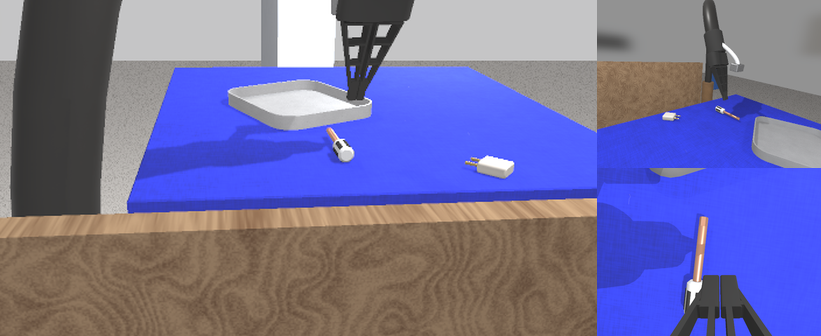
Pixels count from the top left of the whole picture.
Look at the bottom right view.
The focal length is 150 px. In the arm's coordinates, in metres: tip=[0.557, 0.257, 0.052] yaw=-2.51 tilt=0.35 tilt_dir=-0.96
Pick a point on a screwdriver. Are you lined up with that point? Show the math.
Screwdriver: at (697, 280)
Spot straight below the gripper: (718, 265)
Offset right in the picture ≈ -0.024 m
Offset up in the picture ≈ -0.014 m
Picture right, in the arm's axes = (cos(yaw), sin(yaw)) = (cos(-2.51), sin(-2.51)) = (-0.807, -0.590)
Picture up, in the arm's axes = (-sin(yaw), cos(yaw)) = (0.590, -0.807)
Move = offset right * picture right + offset up * picture up = -0.024 * (-0.807, -0.590) + (-0.014) * (0.590, -0.807) = (0.011, 0.025) m
Target = tip + move = (0.557, 0.257) + (0.011, 0.025) = (0.568, 0.282) m
Distance to move = sqrt(0.011^2 + 0.025^2) = 0.027 m
Lined up (within 0.02 m)? 0.027 >= 0.02, so no
